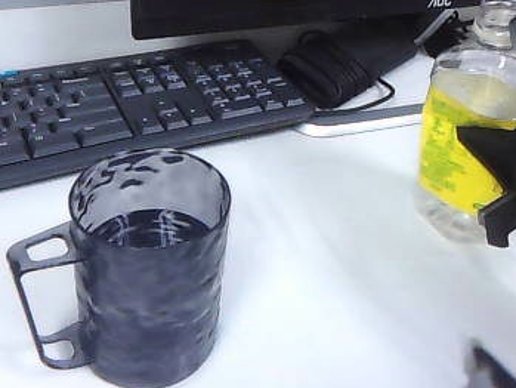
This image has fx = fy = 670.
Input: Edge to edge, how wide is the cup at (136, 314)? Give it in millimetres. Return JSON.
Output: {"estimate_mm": 97}
